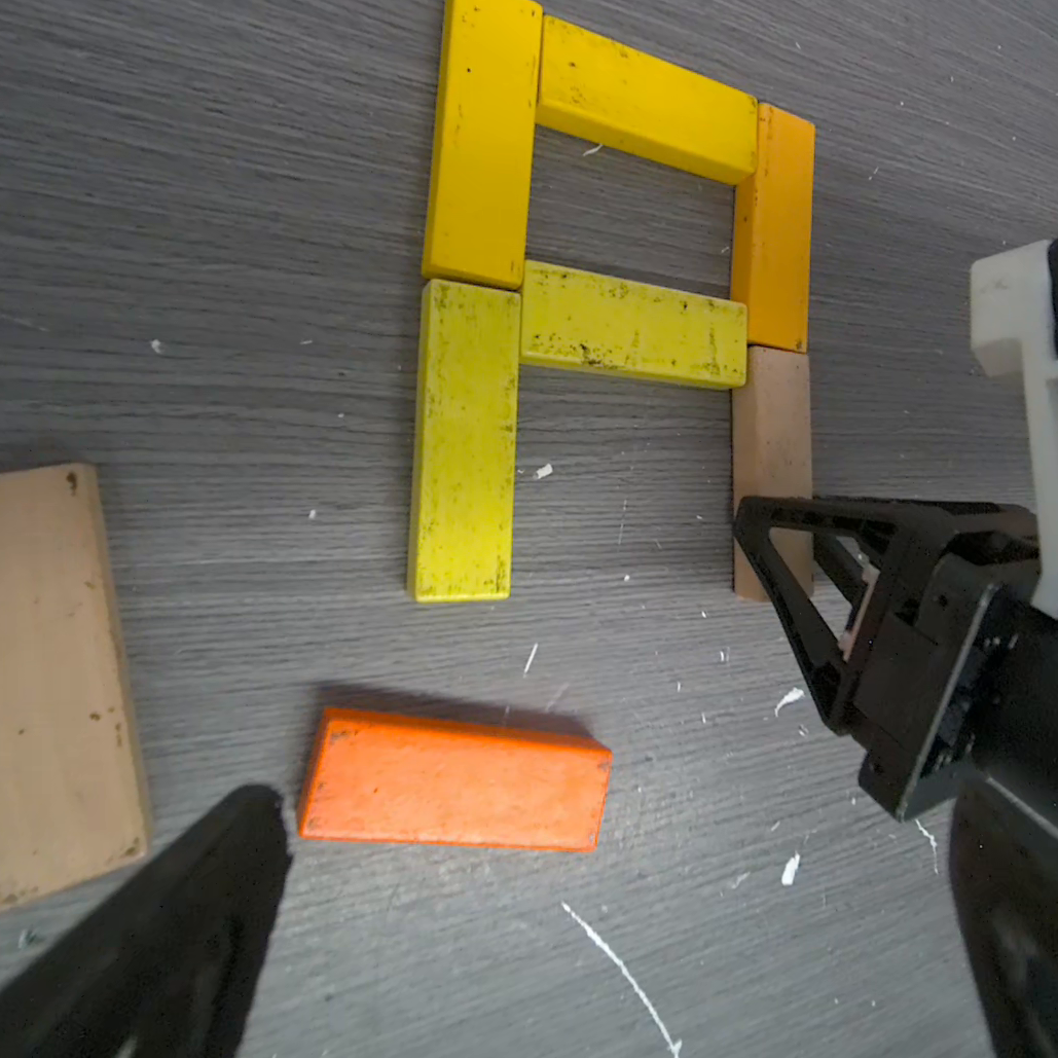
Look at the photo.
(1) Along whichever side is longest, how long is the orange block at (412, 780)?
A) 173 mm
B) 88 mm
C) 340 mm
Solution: B
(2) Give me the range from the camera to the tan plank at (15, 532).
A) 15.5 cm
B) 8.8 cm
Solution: A
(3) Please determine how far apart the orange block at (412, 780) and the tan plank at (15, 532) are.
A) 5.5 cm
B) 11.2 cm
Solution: B
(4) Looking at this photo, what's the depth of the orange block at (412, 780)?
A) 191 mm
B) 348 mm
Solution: A
